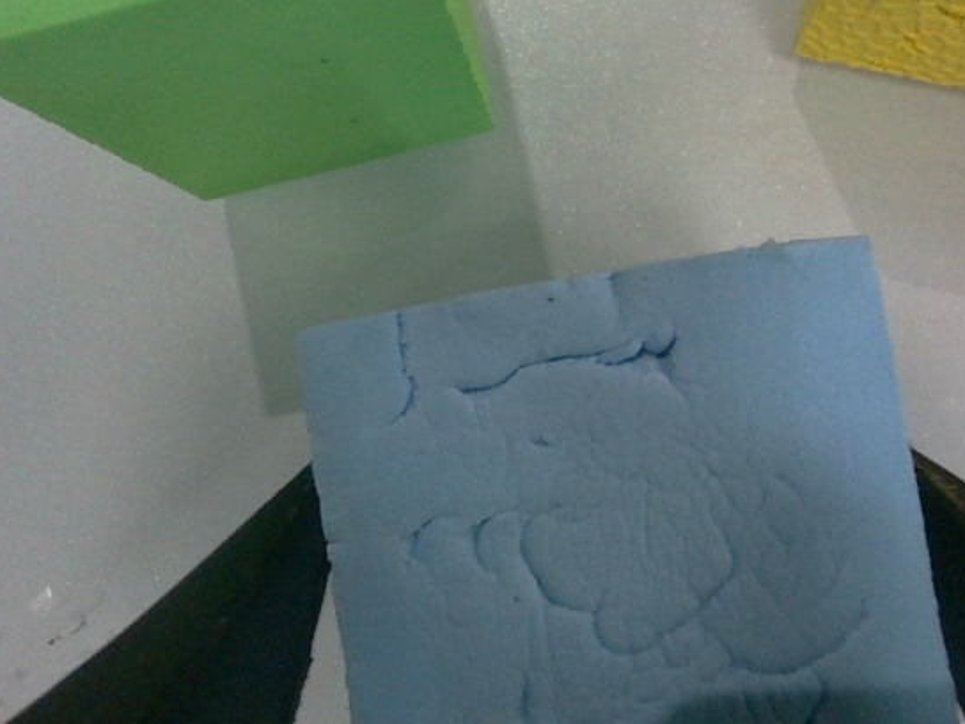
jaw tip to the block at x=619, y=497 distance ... 1.2 in
